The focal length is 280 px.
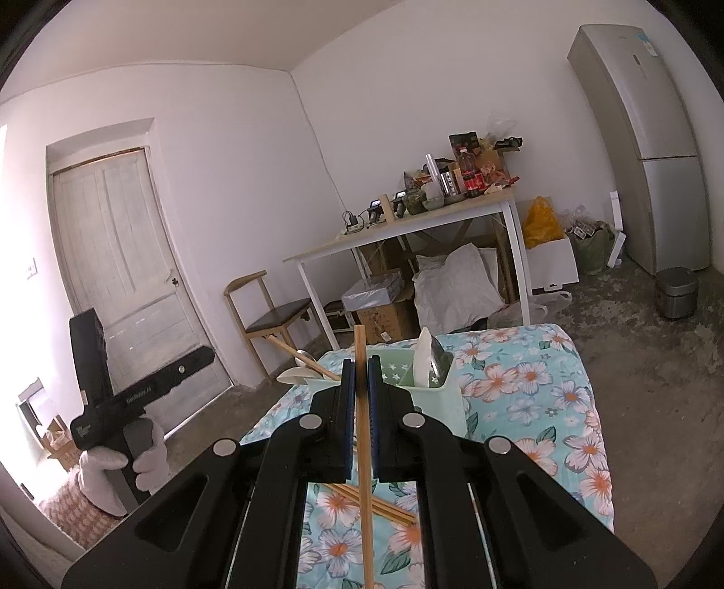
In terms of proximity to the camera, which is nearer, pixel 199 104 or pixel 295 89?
pixel 199 104

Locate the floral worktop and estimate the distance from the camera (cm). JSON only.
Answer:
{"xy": [543, 408], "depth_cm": 27.6}

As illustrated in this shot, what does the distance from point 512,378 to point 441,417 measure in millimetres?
176

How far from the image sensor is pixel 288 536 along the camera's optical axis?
0.133 ft

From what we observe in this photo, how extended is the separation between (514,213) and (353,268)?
1.726 m

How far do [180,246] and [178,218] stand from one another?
0.193 metres

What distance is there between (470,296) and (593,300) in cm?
77.9

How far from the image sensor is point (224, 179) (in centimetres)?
177.1

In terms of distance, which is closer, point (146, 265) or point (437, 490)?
point (437, 490)

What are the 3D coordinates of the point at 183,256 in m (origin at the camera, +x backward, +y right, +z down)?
(-1.576, -1.159, -0.289)

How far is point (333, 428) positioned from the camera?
0.079 metres

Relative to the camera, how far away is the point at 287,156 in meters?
2.247

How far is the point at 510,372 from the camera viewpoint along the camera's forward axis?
1.182 ft

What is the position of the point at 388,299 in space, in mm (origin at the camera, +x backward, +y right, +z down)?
(-1490, 164, -3)

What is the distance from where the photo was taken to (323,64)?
209.6cm

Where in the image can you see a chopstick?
[363, 453]

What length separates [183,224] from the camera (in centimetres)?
153.8

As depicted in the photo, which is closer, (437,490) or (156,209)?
(437,490)

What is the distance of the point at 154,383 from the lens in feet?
0.528
